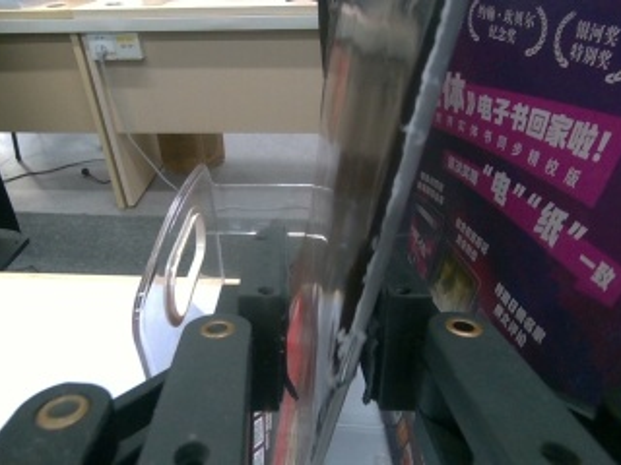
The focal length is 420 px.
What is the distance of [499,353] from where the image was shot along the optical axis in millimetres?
66

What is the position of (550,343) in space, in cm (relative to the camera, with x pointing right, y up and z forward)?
(7.1, -3.3, 13.0)

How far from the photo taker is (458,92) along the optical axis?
0.180 m

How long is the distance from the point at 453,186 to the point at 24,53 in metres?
1.626

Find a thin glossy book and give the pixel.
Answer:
(354, 146)

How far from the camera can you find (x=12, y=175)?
193.0 centimetres

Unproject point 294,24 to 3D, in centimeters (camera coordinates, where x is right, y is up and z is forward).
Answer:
(-5.1, 62.5, 126.0)

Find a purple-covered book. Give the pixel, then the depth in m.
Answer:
(538, 194), 0.140 m

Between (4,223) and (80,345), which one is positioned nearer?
(80,345)

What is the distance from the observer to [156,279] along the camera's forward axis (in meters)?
0.184

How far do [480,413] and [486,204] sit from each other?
132 millimetres

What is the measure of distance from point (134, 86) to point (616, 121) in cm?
153.1

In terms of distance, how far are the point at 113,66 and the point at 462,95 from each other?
1471 millimetres

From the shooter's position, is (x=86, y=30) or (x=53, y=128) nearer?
(x=86, y=30)

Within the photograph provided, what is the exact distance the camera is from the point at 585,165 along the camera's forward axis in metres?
0.120

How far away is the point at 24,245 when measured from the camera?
144.8 cm

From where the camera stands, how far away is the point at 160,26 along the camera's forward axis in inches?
49.81

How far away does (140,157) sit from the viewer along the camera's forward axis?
169.5 cm

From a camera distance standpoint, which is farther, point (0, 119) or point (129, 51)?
point (0, 119)
